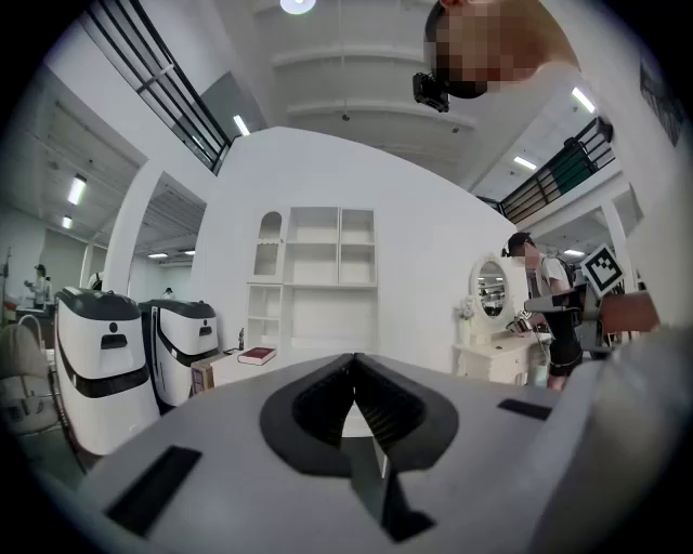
Tell me the distance between the camera and the surface at (458, 247).

about 1.44 m

Is the surface at (371, 274) less than 2 m out from the lens?

yes

How far away does the surface at (330, 289) sit from the point where this was shot?

about 1.41 m

depth from camera for the surface at (435, 266)

about 1.41 m

Report the point-to-point distance between the surface at (371, 274) and the surface at (493, 252).

about 1.32 m

Distance between the surface at (458, 247) and the surface at (295, 177) please

about 1.91 m

